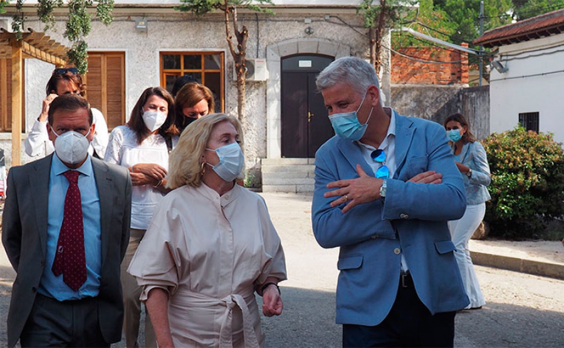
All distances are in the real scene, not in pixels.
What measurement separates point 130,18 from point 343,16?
18.2 feet

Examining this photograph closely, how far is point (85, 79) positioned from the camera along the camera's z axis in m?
18.8

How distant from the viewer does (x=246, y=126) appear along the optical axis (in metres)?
19.3

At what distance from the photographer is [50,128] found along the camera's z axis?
13.5 ft

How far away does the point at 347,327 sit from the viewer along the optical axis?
11.0 feet

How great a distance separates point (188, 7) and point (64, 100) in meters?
14.7

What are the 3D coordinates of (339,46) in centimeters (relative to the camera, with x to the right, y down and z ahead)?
(152, -337, 1934)

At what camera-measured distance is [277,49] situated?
19234mm

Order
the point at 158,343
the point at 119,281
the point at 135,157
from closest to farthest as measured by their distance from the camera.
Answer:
the point at 158,343, the point at 119,281, the point at 135,157

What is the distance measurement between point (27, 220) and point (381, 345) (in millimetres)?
1881

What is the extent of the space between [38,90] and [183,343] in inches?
665

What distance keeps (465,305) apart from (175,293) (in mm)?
1331

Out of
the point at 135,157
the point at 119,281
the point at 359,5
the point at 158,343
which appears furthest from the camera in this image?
the point at 359,5

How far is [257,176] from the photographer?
19.2 metres

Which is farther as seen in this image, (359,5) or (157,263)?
(359,5)

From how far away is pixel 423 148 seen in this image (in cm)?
340

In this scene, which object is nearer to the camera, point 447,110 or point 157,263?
point 157,263

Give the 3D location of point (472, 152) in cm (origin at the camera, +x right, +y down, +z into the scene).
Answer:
(202, -23, 775)

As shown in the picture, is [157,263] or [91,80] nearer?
[157,263]

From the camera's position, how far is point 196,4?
18.2 meters

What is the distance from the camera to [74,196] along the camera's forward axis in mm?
3830

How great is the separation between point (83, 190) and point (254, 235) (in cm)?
106

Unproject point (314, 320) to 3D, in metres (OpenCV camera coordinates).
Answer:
(0.30, 1.37, 6.84)
